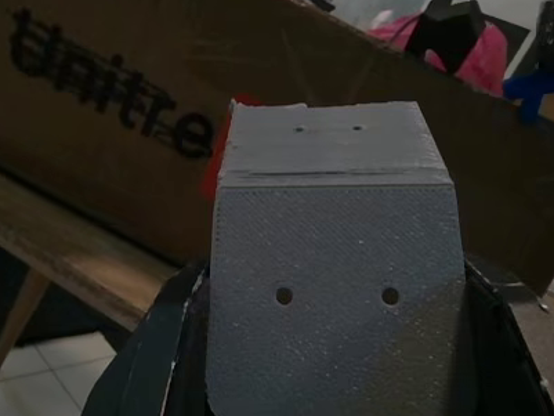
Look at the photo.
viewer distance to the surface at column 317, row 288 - 94 mm
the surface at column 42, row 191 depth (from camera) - 399 mm
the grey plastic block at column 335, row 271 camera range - 94 mm
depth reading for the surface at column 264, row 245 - 96 mm
